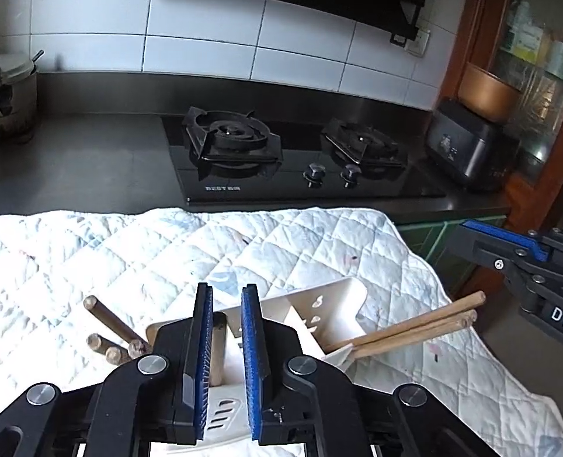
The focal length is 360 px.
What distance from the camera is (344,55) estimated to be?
108.8cm

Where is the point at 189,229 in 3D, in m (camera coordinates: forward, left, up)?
(0.536, 0.139, -0.001)

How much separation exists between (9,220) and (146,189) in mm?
267

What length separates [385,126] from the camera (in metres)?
1.306

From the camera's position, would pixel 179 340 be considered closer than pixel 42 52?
Yes

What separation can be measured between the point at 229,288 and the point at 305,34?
86.3cm

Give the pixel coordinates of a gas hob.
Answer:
[282, 160]

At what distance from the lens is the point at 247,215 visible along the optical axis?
1.983ft

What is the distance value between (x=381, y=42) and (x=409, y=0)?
19.1cm

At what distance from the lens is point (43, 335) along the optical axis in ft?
1.055

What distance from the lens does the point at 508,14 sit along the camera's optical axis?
100.7cm

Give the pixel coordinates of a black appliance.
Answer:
(466,148)

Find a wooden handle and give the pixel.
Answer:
(219, 352)

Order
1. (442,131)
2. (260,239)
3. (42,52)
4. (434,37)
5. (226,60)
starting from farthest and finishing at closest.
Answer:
(434,37) > (442,131) > (226,60) > (42,52) > (260,239)

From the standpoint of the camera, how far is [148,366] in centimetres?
7.6

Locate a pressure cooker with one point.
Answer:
(2, 90)

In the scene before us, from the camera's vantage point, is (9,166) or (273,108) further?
(273,108)

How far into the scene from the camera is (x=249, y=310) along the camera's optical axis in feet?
0.349

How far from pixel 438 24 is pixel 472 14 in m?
0.173

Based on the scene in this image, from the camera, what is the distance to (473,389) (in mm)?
416

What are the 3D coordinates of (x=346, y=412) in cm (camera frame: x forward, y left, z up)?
(6.6, -1.4, -3.8)
